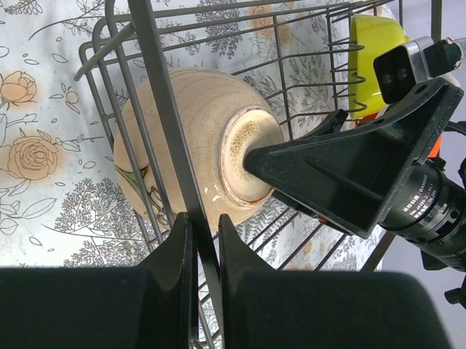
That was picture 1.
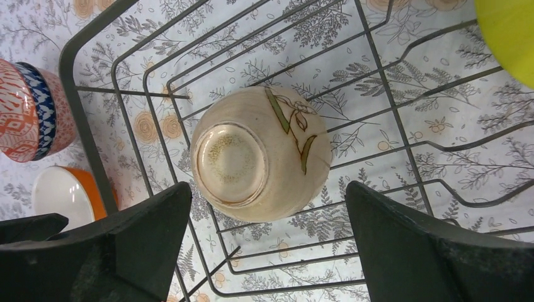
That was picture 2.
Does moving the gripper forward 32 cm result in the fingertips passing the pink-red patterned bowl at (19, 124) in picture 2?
yes
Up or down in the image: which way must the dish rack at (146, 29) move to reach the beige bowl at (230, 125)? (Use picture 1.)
down
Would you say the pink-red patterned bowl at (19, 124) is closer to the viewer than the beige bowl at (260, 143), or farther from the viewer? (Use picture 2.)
farther
